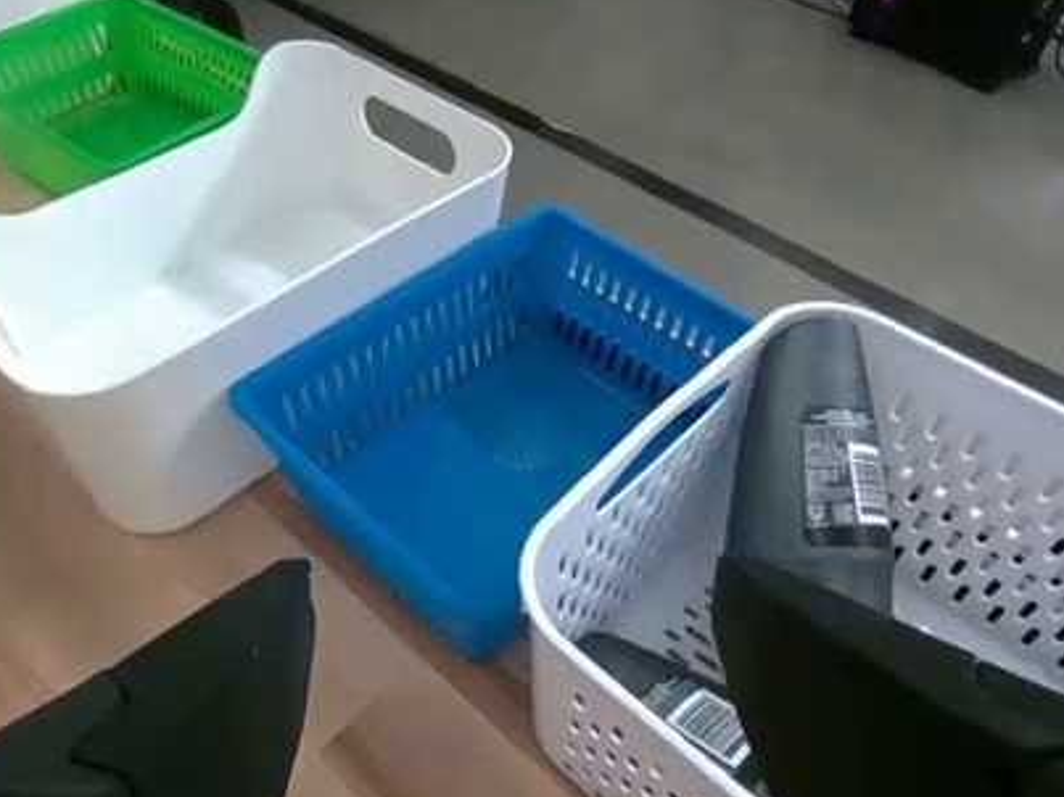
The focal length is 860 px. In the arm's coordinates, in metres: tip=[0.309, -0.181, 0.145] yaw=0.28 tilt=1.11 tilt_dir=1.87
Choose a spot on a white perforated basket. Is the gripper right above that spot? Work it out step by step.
White perforated basket: pixel (959, 573)
Going straight down, the gripper lands: below the image
Error right in the image ≈ 0.143 m
Error up in the image ≈ 0.090 m
Image right, in the arm's axes = (cos(yaw), sin(yaw)) = (cos(0.28), sin(0.28)) = (0.961, 0.276)
Image up, in the arm's axes = (-sin(yaw), cos(yaw)) = (-0.276, 0.961)
Move = error right * image right + error up * image up = 0.143 * (0.961, 0.276) + 0.090 * (-0.276, 0.961) = (0.113, 0.126) m
New position = tip + move = (0.309, -0.181) + (0.113, 0.126) = (0.422, -0.055) m
Length of the move = sqrt(0.113^2 + 0.126^2) = 0.169 m
Lined up (within 0.02 m)? 0.169 >= 0.02, so no
